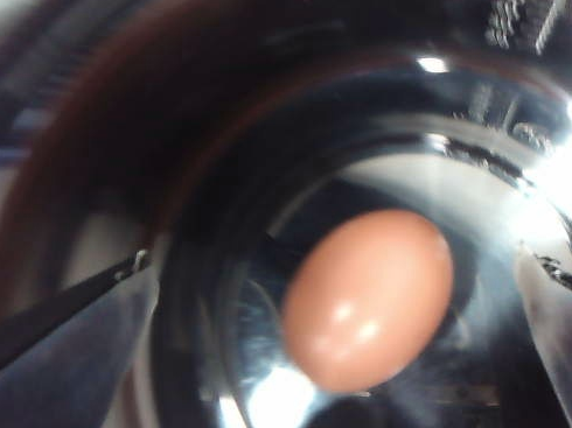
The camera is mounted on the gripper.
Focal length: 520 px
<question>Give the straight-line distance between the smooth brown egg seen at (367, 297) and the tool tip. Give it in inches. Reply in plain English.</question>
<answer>From the end effector fingertips to the smooth brown egg seen at (367, 297) it is 0.5in.</answer>
